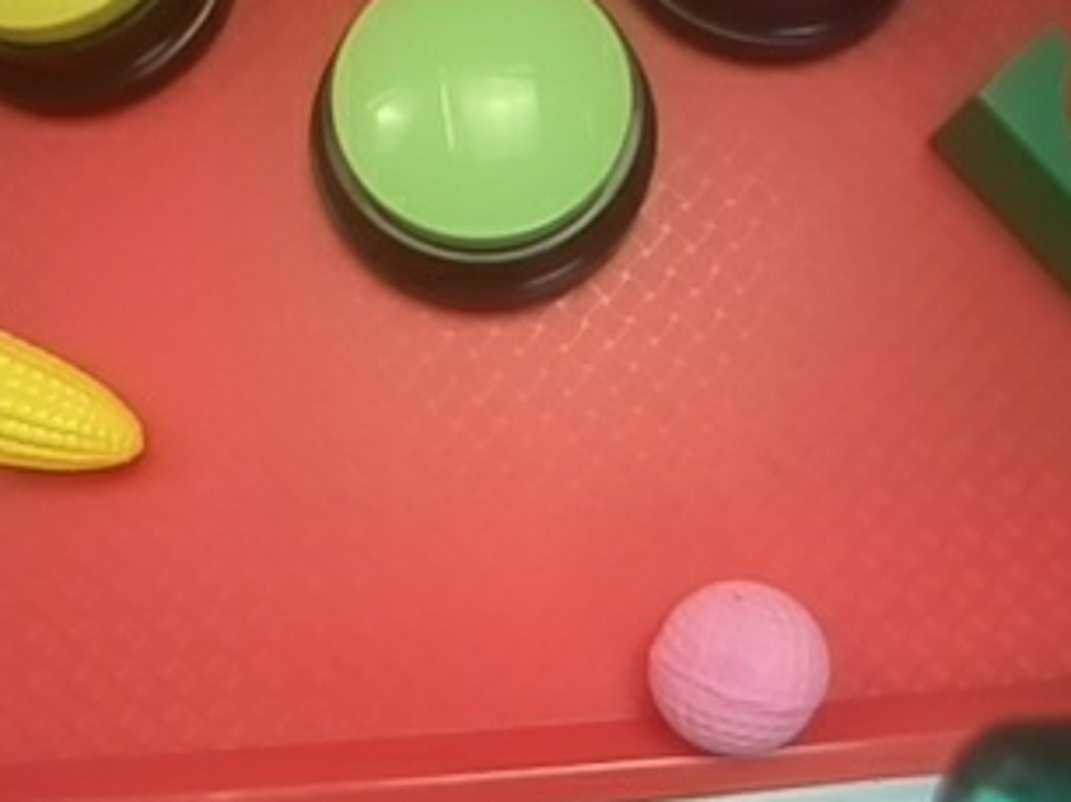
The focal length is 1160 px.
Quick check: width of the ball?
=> ~4.6 centimeters
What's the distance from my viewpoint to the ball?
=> ~28.4 centimeters
